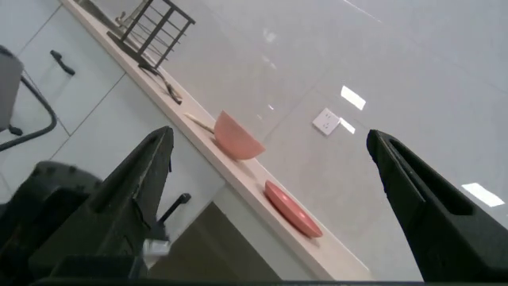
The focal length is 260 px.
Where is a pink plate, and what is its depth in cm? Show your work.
Location: (286, 206)
Edges: (265, 184), (317, 237)
Size in the image = sqrt((317 - 265)**2 + (237 - 184)**2) = 74 px
Actual size ~ 16.1 cm
Distance = focal length * actual size / size in the image = 260 * 16.1 / 74 = 56.6 cm
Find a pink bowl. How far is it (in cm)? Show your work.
Location: (239, 145)
Edges: (215, 123), (252, 157)
Size in the image = sqrt((252 - 215)**2 + (157 - 123)**2) = 50 px
Actual size ~ 12.2 cm
Distance = focal length * actual size / size in the image = 260 * 12.2 / 50 = 63.4 cm
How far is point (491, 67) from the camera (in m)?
0.92
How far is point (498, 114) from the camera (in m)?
0.89
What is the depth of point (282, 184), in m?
1.05
